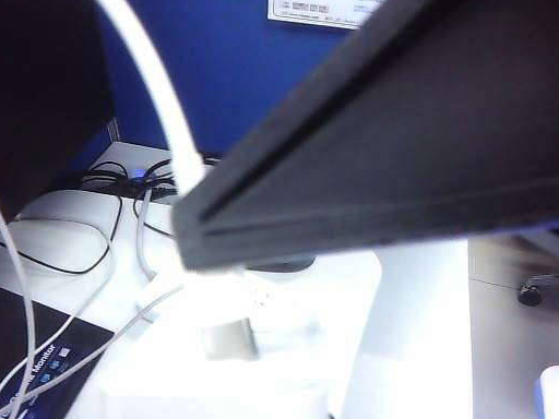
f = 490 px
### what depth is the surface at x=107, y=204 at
About 26.1 in

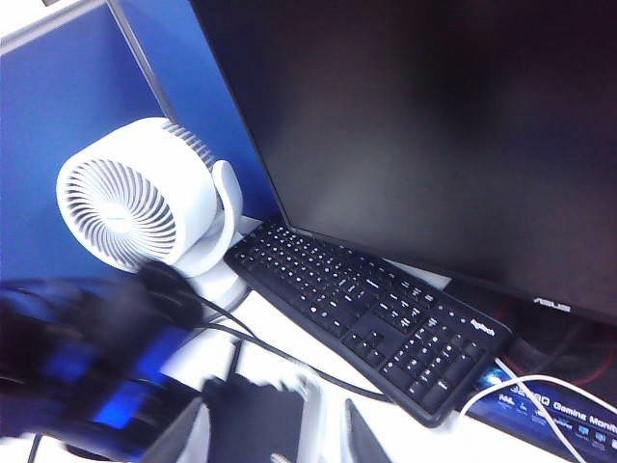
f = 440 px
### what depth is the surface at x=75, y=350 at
About 8.9 in

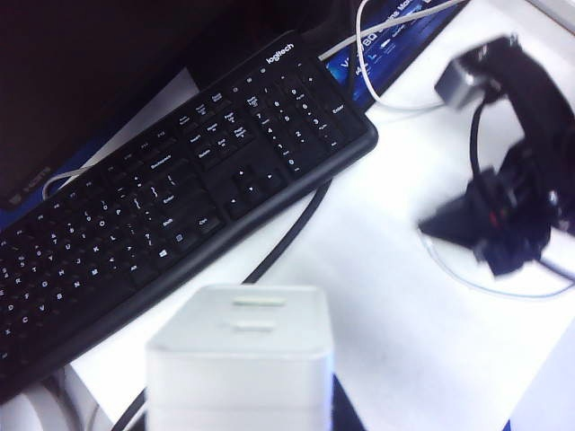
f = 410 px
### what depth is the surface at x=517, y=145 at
About 10.8 in

